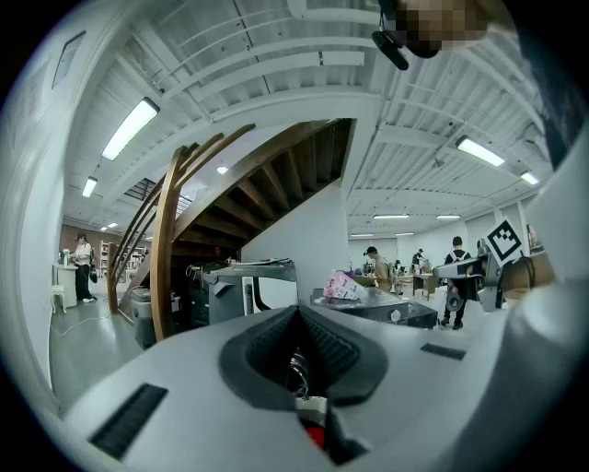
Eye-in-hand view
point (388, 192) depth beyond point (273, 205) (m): 0.67
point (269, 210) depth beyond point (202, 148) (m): 0.84
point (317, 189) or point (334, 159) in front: point (334, 159)
